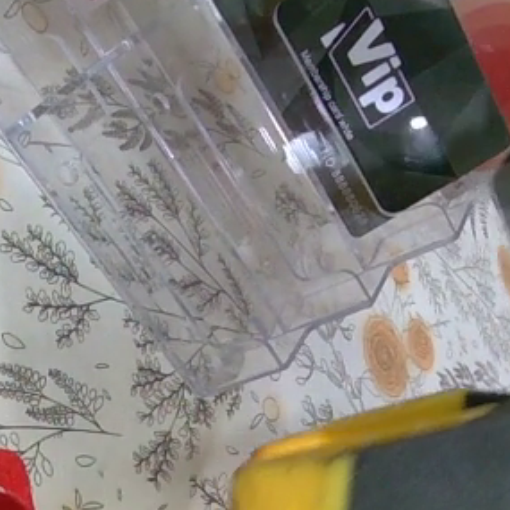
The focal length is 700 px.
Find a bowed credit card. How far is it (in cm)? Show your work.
Position in the image: (342, 22)
Edge pixels: (273, 106), (457, 18)
Span in pixels = √((457 - 273)² + (106 - 18)²) = 204 px
True span ≈ 5.5 cm
Depth = focal length × true span / span in pixels = 700 × 5.5 / 204 = 18.9 cm
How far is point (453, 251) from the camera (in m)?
0.41
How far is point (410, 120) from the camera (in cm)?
20.3
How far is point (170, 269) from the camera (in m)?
0.23
